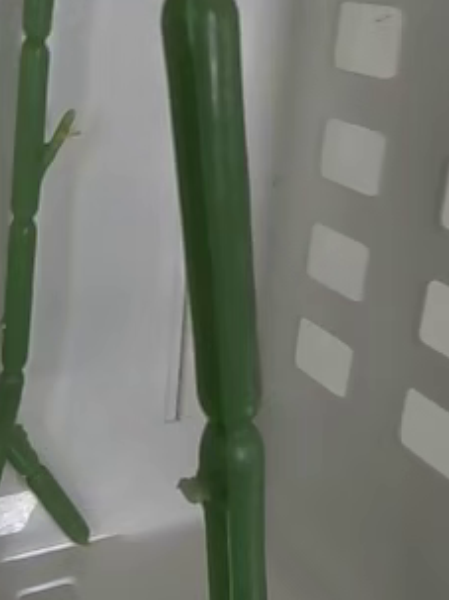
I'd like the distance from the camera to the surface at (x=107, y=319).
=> 0.183 metres.
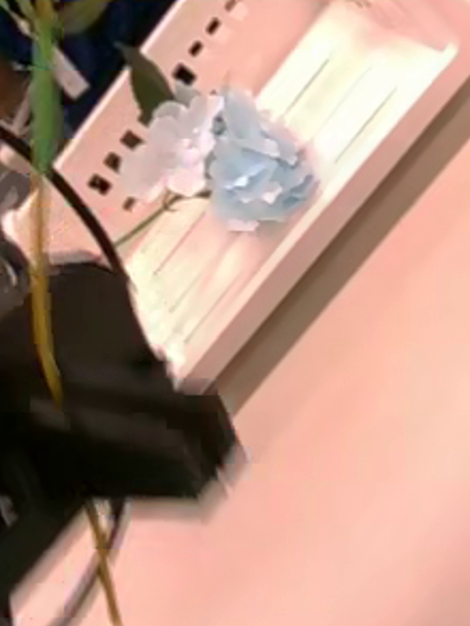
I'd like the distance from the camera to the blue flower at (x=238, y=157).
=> 0.575 metres.
